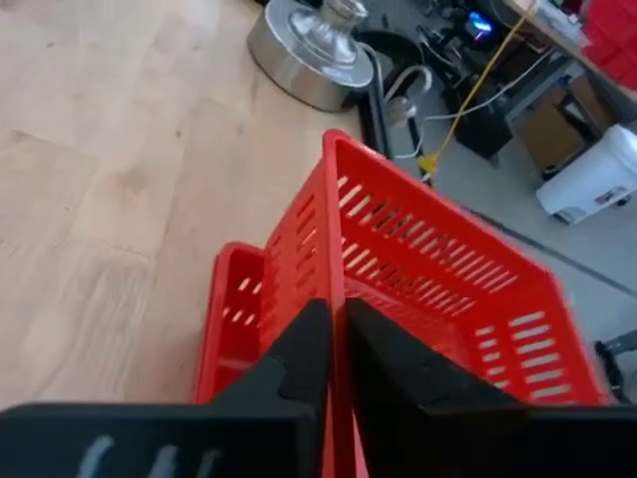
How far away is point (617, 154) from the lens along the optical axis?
2588 mm

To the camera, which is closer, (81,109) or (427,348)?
(427,348)

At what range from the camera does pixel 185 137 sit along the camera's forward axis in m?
0.30

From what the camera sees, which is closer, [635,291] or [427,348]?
[427,348]

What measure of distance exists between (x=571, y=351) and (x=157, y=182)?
0.777 feet

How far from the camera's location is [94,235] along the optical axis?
219 mm

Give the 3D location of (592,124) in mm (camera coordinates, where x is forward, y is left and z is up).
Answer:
(3029, -1848, 777)

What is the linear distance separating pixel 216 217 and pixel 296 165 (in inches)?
3.89

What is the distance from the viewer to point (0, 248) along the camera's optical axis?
0.19 m

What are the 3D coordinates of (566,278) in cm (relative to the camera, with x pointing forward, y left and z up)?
(253.3, -140.4, -22.3)

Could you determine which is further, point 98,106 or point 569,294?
point 569,294

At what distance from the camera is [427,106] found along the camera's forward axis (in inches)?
111.44

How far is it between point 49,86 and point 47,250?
0.12 metres

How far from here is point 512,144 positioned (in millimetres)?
3313

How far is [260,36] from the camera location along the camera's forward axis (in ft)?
1.29

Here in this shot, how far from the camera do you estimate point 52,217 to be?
0.696 feet

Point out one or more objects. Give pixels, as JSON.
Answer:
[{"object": "red mesh-walled basket", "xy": [437, 286]}]

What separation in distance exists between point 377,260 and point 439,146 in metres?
2.53
